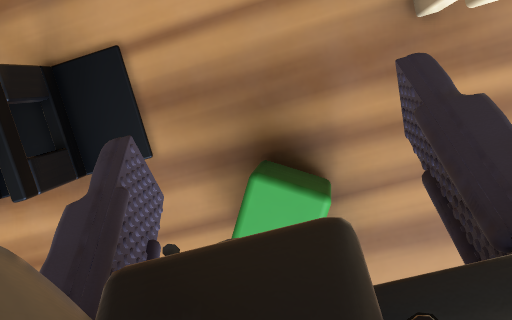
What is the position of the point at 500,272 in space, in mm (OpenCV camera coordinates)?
(35, 16, 68)

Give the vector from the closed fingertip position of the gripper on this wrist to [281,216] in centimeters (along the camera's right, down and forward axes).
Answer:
(1.0, 4.1, 12.0)

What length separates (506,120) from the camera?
0.108 m

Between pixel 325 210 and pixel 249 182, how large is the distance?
0.047 m

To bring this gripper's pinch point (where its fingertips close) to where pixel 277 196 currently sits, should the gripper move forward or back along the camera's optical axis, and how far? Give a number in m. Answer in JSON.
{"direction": "forward", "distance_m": 0.119}

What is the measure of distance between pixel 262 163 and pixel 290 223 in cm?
4.9

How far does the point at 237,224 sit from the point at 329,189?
0.060 meters

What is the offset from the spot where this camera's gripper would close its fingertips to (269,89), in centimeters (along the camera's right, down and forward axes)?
(0.4, -3.8, 15.9)

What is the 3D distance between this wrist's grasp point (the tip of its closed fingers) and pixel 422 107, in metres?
0.052

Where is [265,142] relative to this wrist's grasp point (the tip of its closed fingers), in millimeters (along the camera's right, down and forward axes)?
(2, -3, 165)

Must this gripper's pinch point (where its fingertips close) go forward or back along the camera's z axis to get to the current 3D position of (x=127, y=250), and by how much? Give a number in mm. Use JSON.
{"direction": "back", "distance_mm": 27}

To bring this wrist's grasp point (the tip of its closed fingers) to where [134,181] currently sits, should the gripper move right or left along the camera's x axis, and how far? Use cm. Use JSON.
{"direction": "left", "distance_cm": 4.2}

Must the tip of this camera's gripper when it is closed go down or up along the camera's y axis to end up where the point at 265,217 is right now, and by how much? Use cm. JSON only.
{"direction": "down", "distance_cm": 4.2}

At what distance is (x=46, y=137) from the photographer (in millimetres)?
342

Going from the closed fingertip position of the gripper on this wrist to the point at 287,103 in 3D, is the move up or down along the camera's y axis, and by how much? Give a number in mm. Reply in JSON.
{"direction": "up", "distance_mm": 28}

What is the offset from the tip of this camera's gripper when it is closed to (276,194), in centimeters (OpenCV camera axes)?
(0.7, 2.9, 11.9)

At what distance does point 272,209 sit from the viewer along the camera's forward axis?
27.8 centimetres

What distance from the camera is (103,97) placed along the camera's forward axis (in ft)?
1.085

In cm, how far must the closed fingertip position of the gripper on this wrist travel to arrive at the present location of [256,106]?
16.5

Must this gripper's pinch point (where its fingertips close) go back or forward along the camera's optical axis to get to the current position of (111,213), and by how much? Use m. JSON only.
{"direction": "back", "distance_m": 0.033}
